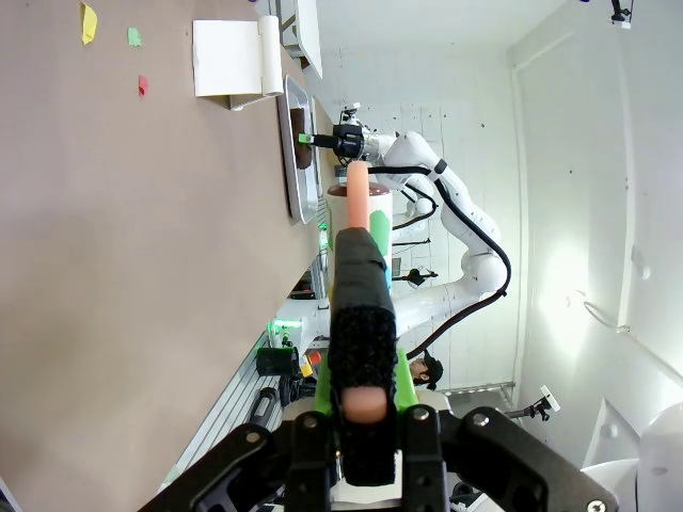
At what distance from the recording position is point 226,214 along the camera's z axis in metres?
0.502

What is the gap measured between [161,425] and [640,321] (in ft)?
8.914

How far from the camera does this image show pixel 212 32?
0.385 m

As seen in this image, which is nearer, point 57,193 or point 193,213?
point 57,193

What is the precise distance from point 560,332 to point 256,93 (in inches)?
145.48

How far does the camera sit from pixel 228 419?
77.4 cm

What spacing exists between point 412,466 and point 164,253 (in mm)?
326

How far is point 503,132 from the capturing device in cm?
407.3

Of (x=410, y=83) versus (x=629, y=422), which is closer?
(x=629, y=422)

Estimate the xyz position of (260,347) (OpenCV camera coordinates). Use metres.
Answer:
(-0.246, 0.199, 1.046)

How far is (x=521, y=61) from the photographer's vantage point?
137.75 inches

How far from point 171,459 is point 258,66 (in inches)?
17.89

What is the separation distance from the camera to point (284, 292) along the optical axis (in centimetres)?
80.2

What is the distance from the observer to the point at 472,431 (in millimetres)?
93

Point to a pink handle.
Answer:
(360, 208)

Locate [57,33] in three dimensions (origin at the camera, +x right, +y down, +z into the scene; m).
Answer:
(-0.197, -0.164, 0.166)

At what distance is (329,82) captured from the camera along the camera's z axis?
4.256 metres

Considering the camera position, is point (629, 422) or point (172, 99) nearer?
point (172, 99)
